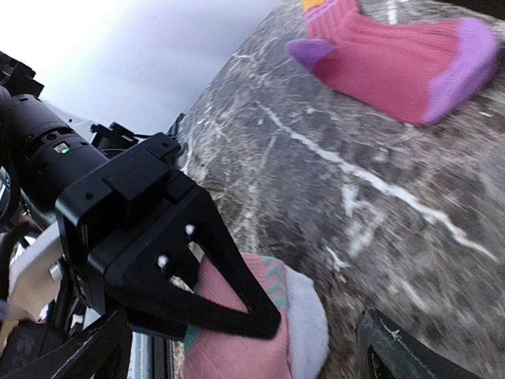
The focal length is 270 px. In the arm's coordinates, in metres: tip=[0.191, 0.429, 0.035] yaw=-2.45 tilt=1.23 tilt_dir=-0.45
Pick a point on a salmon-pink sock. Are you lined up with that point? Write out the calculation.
Salmon-pink sock: at (414, 71)
Going straight down, the gripper lands at: (309, 328)
Offset right in the image ≈ 0.095 m
Offset up in the image ≈ 0.121 m
Image right, in the arm's axes = (cos(yaw), sin(yaw)) = (cos(-2.45), sin(-2.45)) = (-0.770, -0.638)
Image up, in the arm's axes = (-sin(yaw), cos(yaw)) = (0.638, -0.770)
Move = offset right · image right + offset up · image up = 0.095 · (-0.770, -0.638) + 0.121 · (0.638, -0.770) = (0.004, -0.154) m
Target = tip + move = (0.191, 0.429) + (0.004, -0.154) = (0.195, 0.275) m
Distance to move = √(0.004² + (-0.154)²) = 0.154 m
Lined up (within 0.02 m)? 0.154 ≥ 0.02, so no
